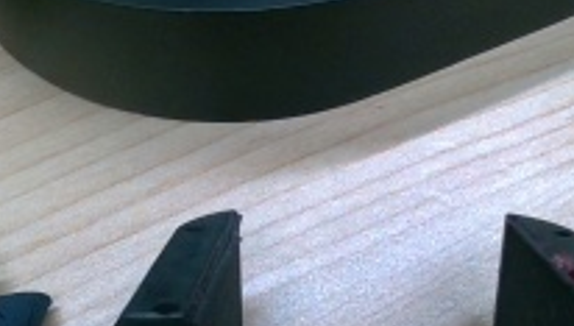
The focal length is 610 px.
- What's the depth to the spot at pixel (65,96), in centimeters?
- 14.2 centimeters
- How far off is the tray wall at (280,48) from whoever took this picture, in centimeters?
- 11.9 centimeters
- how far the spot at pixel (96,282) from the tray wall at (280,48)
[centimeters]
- 5.6 centimeters
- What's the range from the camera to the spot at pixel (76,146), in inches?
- 5.2 inches
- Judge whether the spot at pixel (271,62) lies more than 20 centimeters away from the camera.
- No
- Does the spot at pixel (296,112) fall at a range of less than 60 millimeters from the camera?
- No
